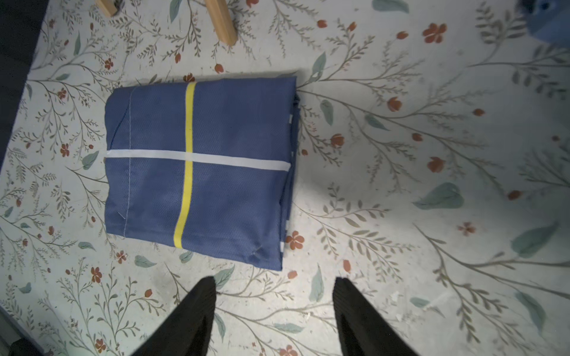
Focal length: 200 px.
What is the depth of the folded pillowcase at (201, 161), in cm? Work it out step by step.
Real span ≈ 15.6 cm
Edge pixels: (201, 82), (201, 253)
Apparent span = 253 − 82 = 171 px
Depth = focal length × real span ÷ apparent span = 200 × 15.6 ÷ 171 = 18.2 cm
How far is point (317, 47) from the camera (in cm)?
18.9
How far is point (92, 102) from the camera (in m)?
0.268
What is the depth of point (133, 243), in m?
0.237
